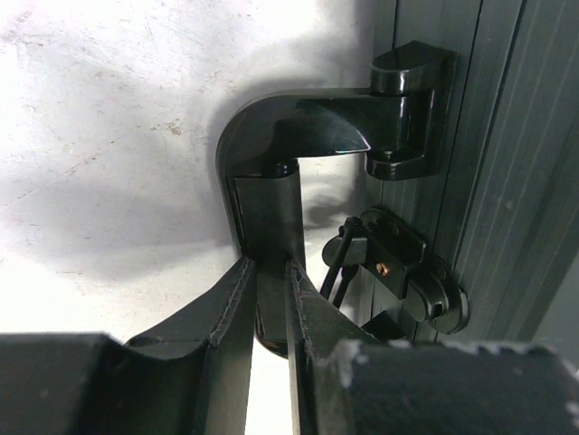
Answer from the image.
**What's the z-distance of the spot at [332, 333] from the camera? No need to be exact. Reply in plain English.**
That's 3 inches.

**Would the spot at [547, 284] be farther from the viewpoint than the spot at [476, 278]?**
no

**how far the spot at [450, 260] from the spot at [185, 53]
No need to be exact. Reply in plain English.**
Estimated: 4 inches.

